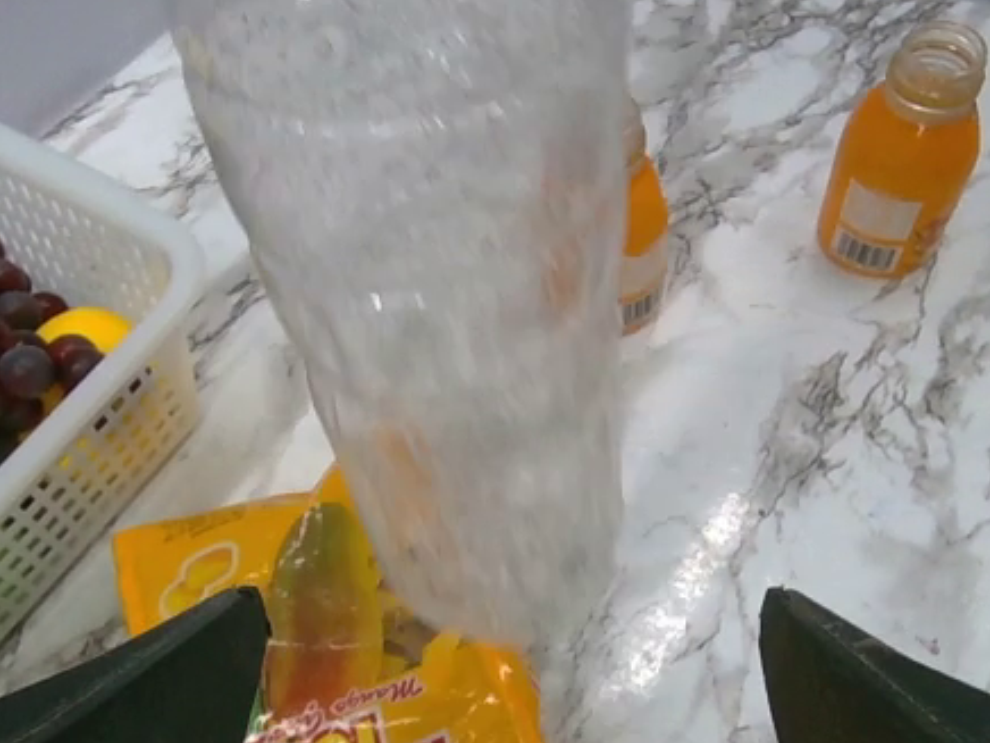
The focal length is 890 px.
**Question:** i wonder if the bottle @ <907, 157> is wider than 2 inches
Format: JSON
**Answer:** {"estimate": true}

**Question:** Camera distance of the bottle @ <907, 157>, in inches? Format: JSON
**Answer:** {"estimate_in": 15.9}

